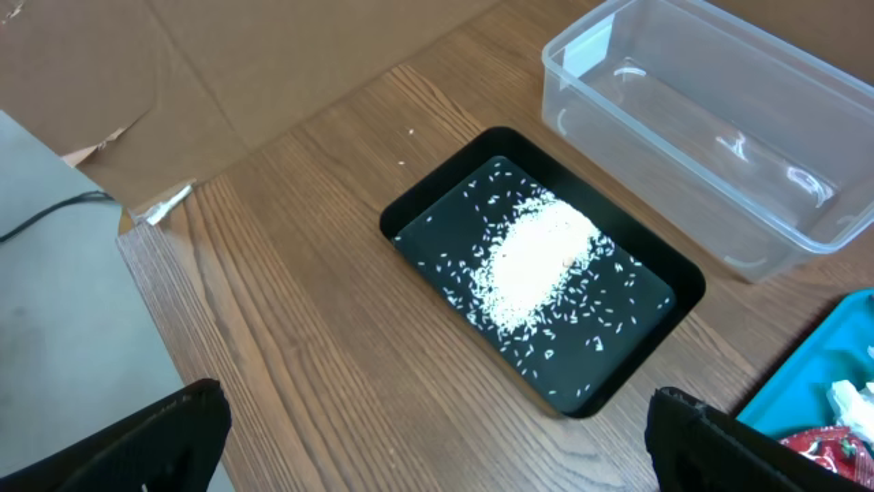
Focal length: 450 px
- If I draw an arrow from the red wrapper located at (833, 448) to the gripper, does it point right or left?
- Left
- If the red wrapper located at (833, 448) were removed, would the number of items to the right of the gripper, from the camera's view, go down?
- Yes
